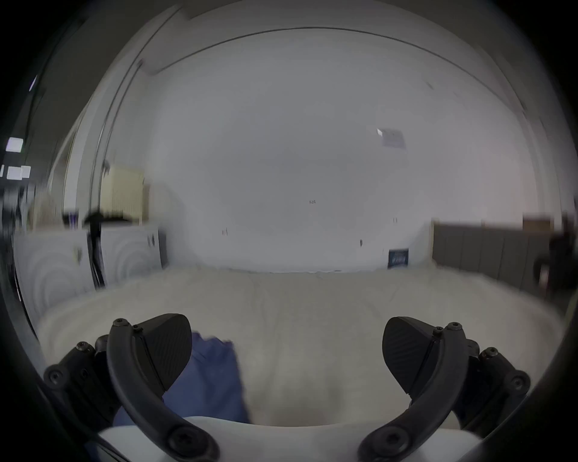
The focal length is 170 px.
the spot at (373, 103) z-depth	1039 mm
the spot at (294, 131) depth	1119 mm
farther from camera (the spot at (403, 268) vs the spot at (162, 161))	the spot at (162, 161)
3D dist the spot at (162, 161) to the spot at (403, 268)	2218 mm
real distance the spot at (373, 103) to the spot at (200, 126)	1481 mm
